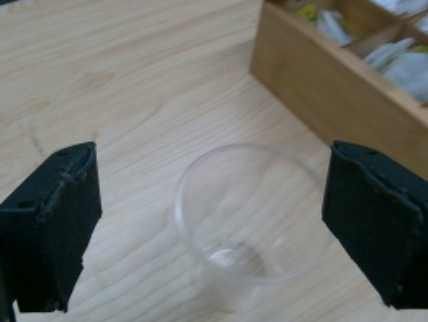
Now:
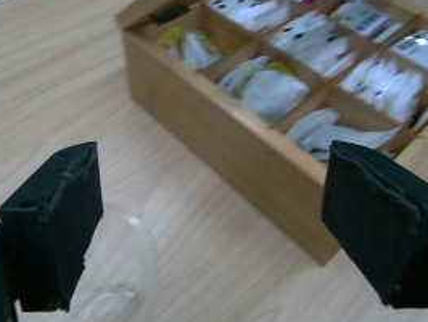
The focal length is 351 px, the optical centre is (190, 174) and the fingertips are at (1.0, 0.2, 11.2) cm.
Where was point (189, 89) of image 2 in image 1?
[333, 62]
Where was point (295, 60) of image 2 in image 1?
out of view
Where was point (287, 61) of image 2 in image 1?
out of view
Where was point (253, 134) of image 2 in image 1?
[405, 111]
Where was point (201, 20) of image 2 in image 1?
[338, 0]
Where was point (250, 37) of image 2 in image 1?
[392, 20]
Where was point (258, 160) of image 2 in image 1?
[399, 139]
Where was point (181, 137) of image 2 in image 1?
[300, 115]
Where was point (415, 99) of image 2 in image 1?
out of view
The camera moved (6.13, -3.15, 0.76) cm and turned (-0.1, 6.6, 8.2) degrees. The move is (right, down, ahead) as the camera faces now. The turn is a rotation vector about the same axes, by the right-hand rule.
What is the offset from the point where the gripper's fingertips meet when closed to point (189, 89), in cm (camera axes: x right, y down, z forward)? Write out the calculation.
Match in image 1: (333, 62)
Lens distortion: small
Corrected for the turn = (333, 62) rotated by (0.1, -6.6, -8.2) degrees = (271, 50)
Parallax in x = 271 - 189 = 82 px
Pixels from centre = 271 - 190 = 81 px
Depth = (focal length * move right - pixels from centre * move ahead) / parallax = (351 * 6.13 - 81 * 0.76) / 82 = (2151.63 - 61.56) / 82 = 2090.07 / 82 = 25.5 cm
Right of the camera = (x - centre x) * depth / focal length = (189 - 190) * 25.5 / 351 = -0.1 cm
Down from the camera = (y - centre y) * depth / focal length = (89 - 174) * 25.5 / 351 = -6.2 cm
From the fingertips = (right, down, depth) - fingertips = (-0.1, -6.2, 25.5) - (1.0, 0.2, 11.2) = (-1.1, -6.4, 14.3) cm
Between the fingers? no
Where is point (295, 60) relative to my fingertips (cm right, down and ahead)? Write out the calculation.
Match in image 1: out of view, so can't triangulate
Depth ≈ 26.5 cm
Right of the camera = (x - centre x) * depth / focal length = (295 - 190) * 26.5 / 351 = 7.9 cm
Down from the camera = (y - centre y) * depth / focal length = (60 - 174) * 26.5 / 351 = -8.6 cm
From the fingertips = (right, down, depth) - fingertips = (7.9, -8.6, 26.5) - (1.0, 0.2, 11.2) = (6.9, -8.8, 15.3) cm
Between the fingers? no
